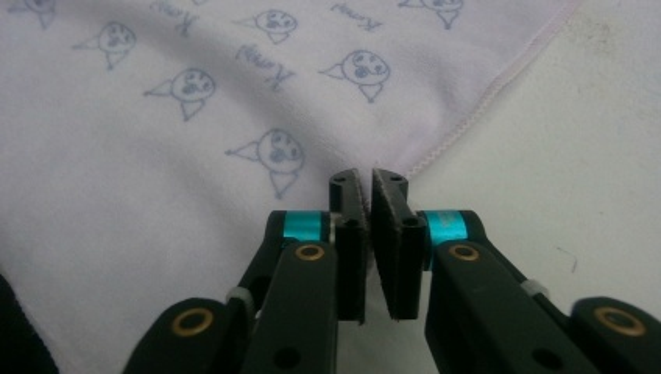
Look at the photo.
measured depth of the spot at pixel x=201, y=119 (m):
0.126
nearest pick (the spot at pixel x=331, y=148, the spot at pixel x=604, y=69):
spot at pixel x=331, y=148
viewer distance to the spot at pixel x=569, y=33 (m):
0.150
closer: the spot at pixel x=501, y=356 or the spot at pixel x=413, y=105:
spot at pixel x=501, y=356
the spot at pixel x=404, y=359 camera range (m):
0.094
